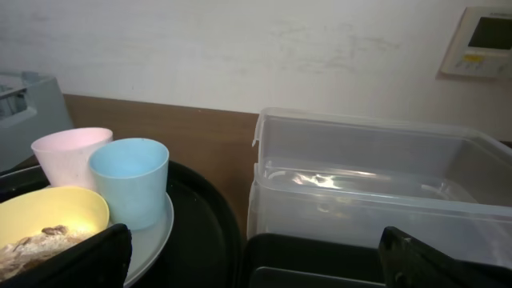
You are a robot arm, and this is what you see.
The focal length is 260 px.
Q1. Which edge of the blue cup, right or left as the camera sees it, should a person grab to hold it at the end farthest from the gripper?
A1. left

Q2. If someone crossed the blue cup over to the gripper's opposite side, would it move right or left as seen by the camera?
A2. right

